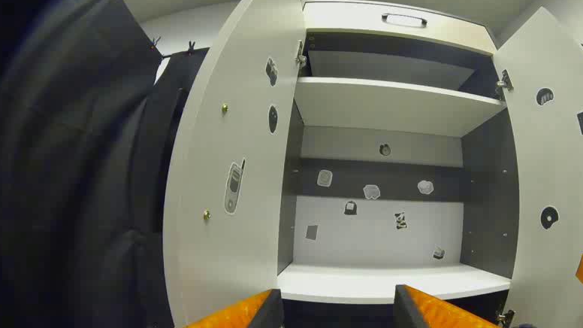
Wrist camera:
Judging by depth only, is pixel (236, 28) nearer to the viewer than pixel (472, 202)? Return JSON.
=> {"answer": true}
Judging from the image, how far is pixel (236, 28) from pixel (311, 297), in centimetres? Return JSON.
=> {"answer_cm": 43.7}
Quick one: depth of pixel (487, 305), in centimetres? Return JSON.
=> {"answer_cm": 32.0}
